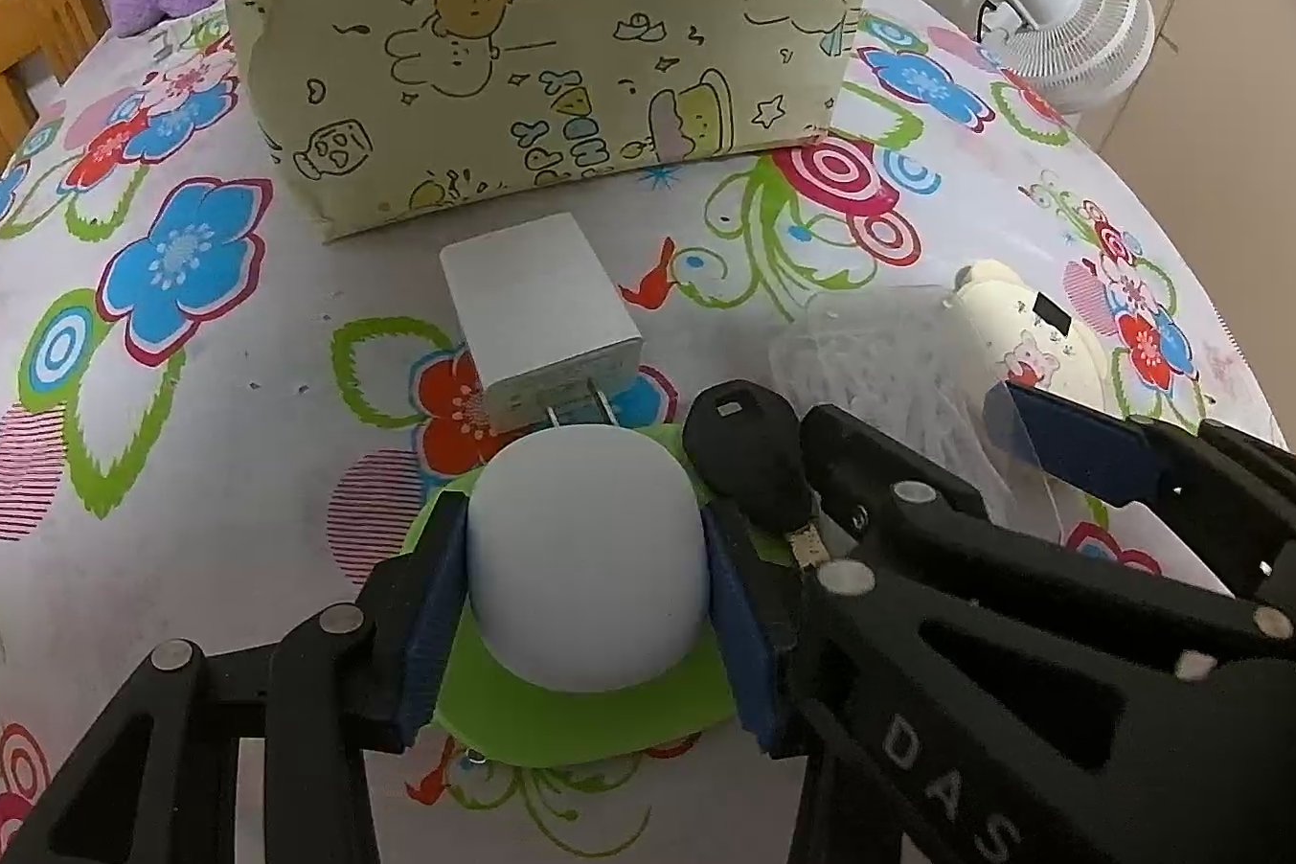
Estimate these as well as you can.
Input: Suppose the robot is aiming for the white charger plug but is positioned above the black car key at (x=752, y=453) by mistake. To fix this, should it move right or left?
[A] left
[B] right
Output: A
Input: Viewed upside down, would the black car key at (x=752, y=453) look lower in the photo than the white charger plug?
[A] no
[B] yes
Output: A
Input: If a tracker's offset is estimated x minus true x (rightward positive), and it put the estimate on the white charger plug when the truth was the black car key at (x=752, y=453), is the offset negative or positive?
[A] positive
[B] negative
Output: B
